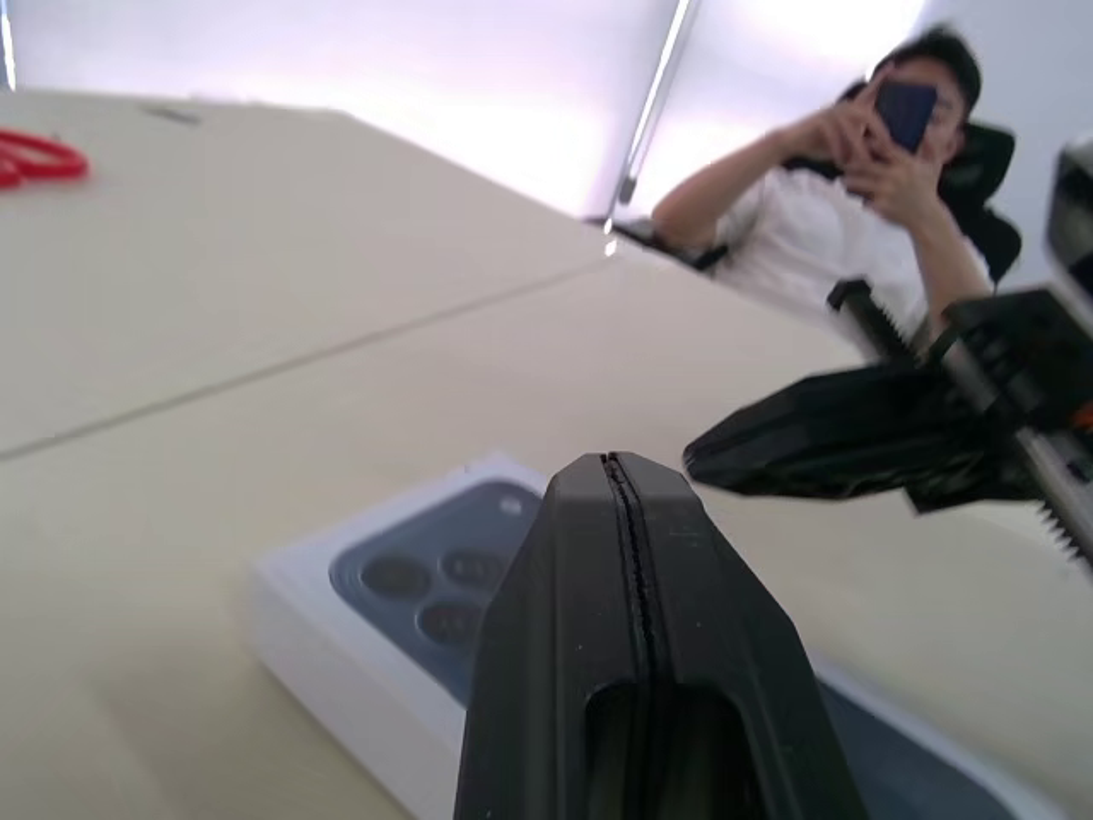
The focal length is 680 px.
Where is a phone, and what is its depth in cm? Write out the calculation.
Location: (905, 106)
Edges: (891, 136), (912, 85)
Span in the image = sqrt((912 - 891)^2 + (136 - 85)^2) = 55 px
Physical span ≈ 6.9 cm
Distance from the camera = focal length * physical span / span in the image = 680 * 6.9 / 55 = 85.3 cm
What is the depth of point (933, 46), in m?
0.93
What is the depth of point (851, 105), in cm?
88.5
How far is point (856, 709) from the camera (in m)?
0.18
